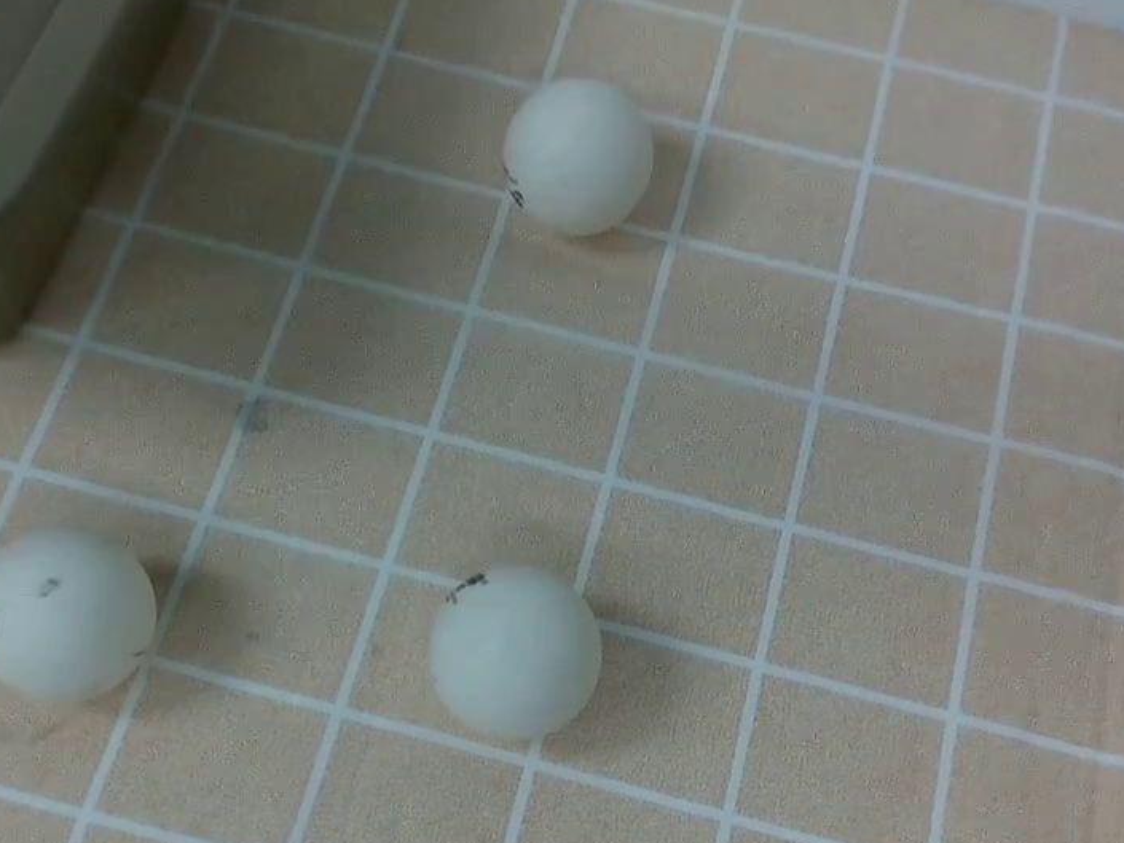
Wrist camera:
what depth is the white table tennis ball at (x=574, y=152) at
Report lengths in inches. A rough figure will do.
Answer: Somewhere near 15 inches.
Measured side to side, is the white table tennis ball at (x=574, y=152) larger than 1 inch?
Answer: yes
